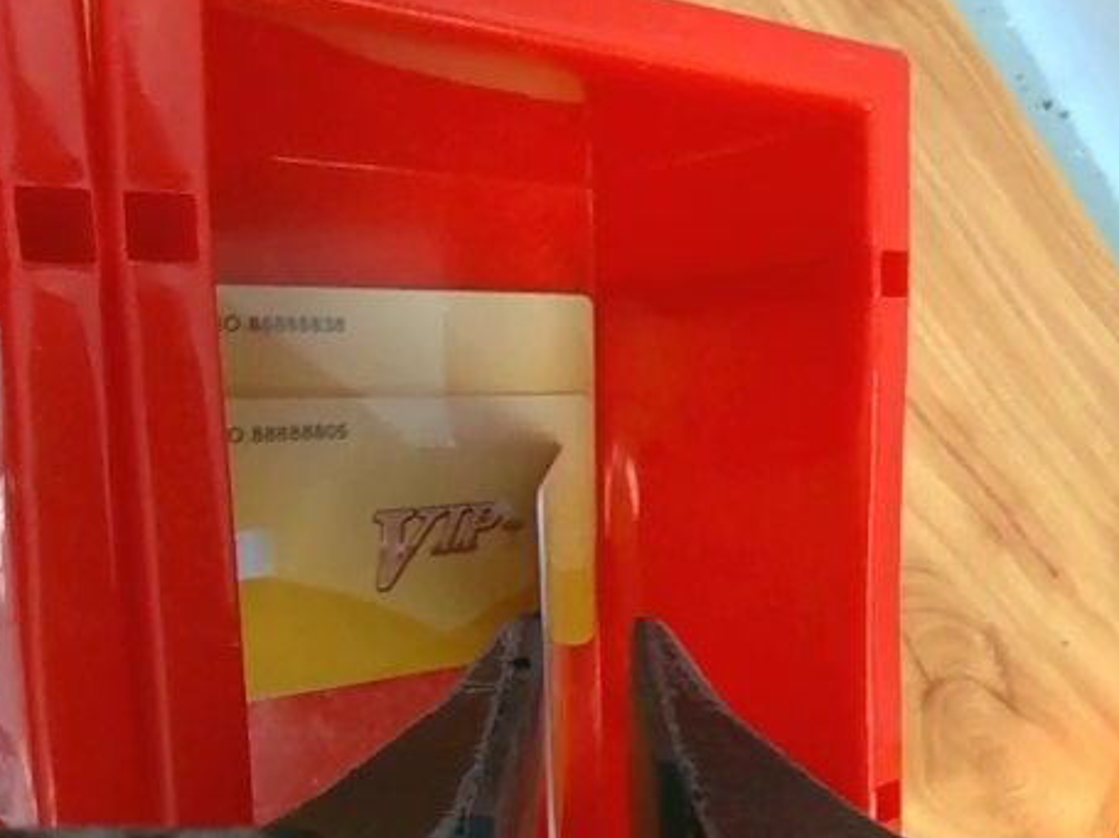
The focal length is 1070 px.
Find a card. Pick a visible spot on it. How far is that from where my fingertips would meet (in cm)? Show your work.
Where the fingertips would meet: pixel (581, 639), depth ≈ 14.9 cm
Card: pixel (323, 342), depth ≈ 19.4 cm
Forward = object depth - fingertip depth = 19.4 - 14.9 = 4.5 cm
Right of the fingertips ≈ -4.7 cm
Down from the fingertips ≈ -4.9 cm
Total distance = √(forward² + right² + down²) = √(4.5² + (-4.7)² + (-4.9)²) = 8.1 cm
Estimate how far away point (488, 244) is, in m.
0.211
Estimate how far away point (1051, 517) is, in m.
0.334
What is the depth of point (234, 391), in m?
0.185
